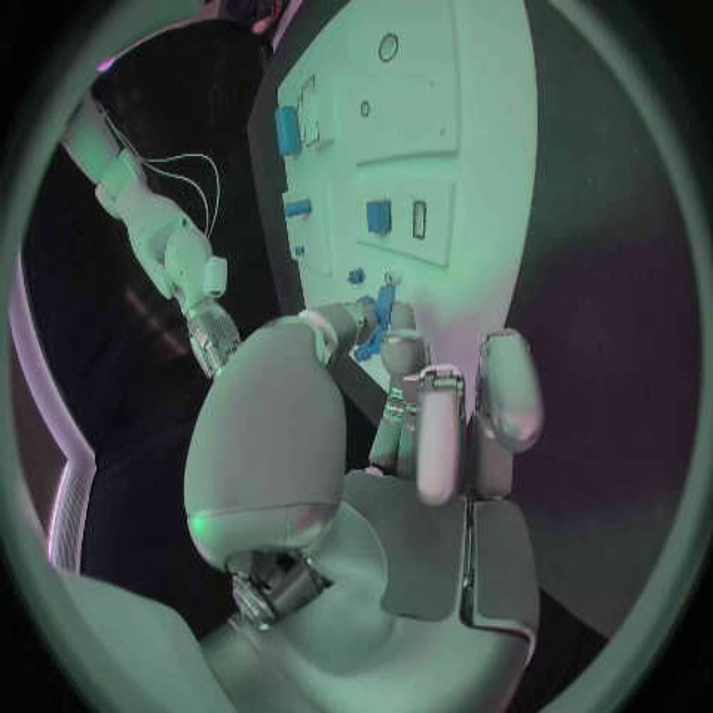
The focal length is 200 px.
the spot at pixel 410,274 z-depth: 7.0 in
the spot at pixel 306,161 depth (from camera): 9.2 in
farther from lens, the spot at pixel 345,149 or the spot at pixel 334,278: the spot at pixel 334,278
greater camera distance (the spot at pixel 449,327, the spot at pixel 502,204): the spot at pixel 449,327
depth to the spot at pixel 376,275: 8.5 in
